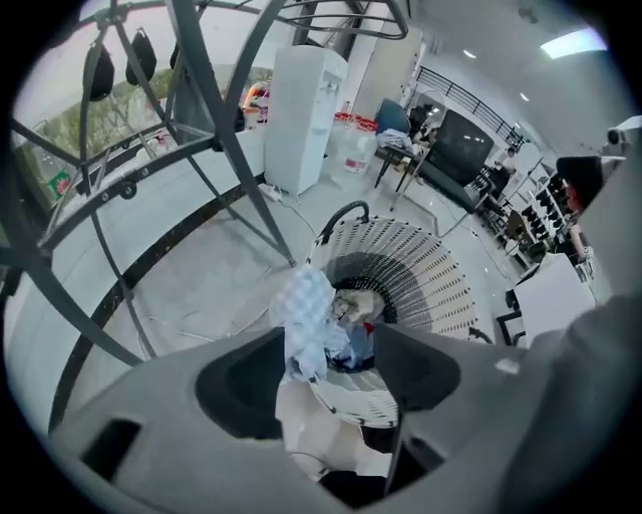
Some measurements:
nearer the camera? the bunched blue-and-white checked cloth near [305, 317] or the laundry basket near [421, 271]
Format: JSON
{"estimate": "bunched blue-and-white checked cloth"}
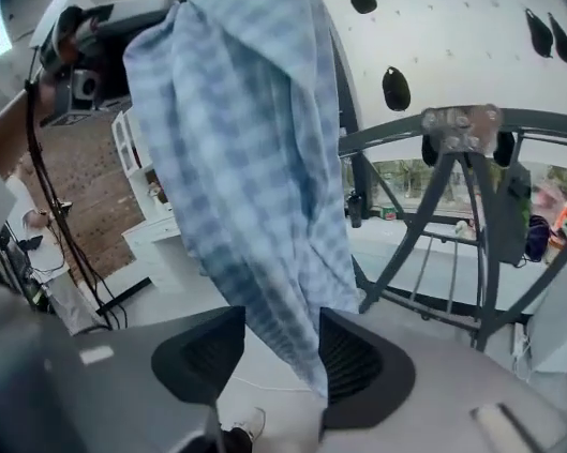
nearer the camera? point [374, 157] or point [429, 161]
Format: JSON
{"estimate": "point [429, 161]"}
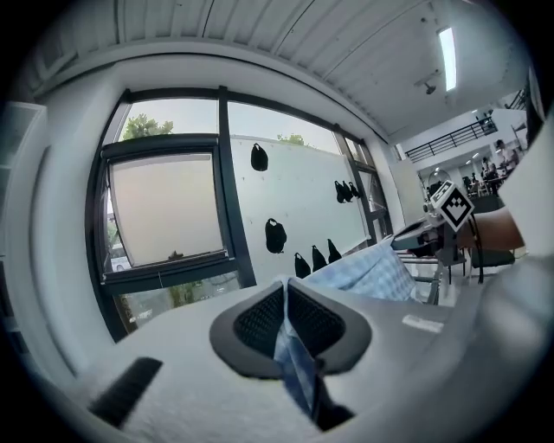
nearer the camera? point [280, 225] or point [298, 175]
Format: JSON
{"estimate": "point [280, 225]"}
